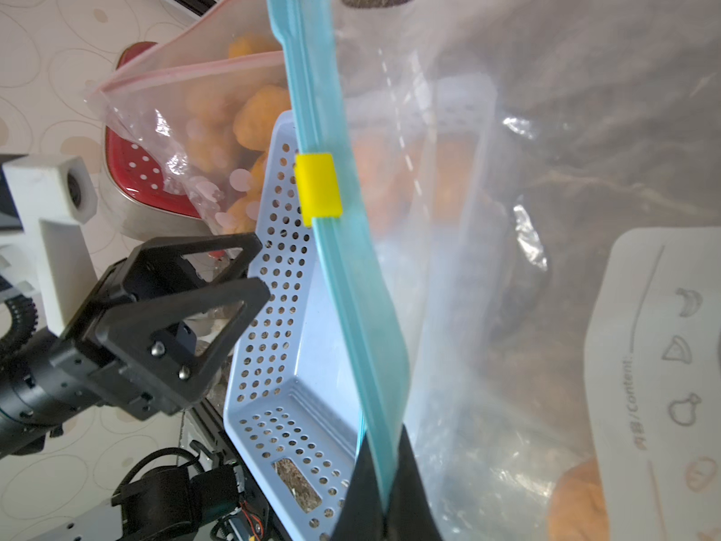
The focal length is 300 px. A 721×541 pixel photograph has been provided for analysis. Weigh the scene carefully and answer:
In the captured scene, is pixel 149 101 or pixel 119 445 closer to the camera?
pixel 149 101

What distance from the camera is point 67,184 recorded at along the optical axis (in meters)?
0.174

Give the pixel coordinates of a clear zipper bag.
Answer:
(515, 235)

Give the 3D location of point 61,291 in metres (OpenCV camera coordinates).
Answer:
(-0.159, 0.010, 0.177)

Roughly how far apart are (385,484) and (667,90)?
245 millimetres

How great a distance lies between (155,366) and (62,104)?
60.7 cm

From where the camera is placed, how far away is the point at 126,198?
1.354ft

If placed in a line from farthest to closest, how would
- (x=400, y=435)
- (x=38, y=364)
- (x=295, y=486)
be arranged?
(x=295, y=486) > (x=38, y=364) > (x=400, y=435)

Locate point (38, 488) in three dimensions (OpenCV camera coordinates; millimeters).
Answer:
(-581, 369, 606)

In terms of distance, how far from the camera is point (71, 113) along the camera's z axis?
0.549 m

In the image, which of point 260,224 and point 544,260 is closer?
point 544,260

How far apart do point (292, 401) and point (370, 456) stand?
359 millimetres

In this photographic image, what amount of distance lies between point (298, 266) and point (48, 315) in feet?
0.740

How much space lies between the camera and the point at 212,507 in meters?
0.454

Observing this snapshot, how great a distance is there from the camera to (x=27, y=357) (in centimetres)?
19.2

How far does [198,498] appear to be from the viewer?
0.448 meters

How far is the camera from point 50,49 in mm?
525

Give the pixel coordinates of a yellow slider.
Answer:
[318, 190]

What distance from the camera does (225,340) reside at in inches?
7.73
